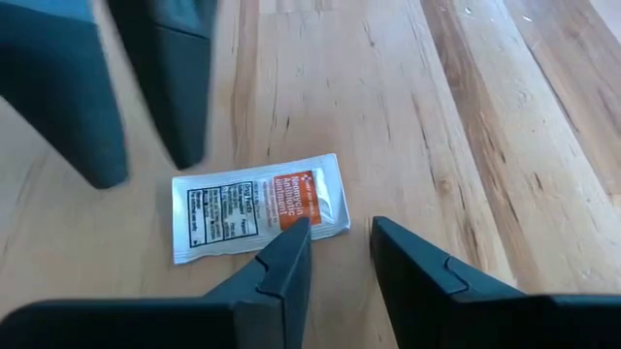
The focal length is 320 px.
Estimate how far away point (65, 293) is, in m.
0.094
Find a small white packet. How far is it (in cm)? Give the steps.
Location: (236, 206)
Opposite edges: (172, 221), (342, 191)
Size in the image = sqrt((342 - 172)^2 + (221 - 191)^2) = 173 px
Real size ≈ 5.7 cm
Distance from the camera = focal length * real size / size in the image = 320 * 5.7 / 173 = 10.5 cm
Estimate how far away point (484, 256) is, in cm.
9.9
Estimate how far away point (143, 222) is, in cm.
10.3
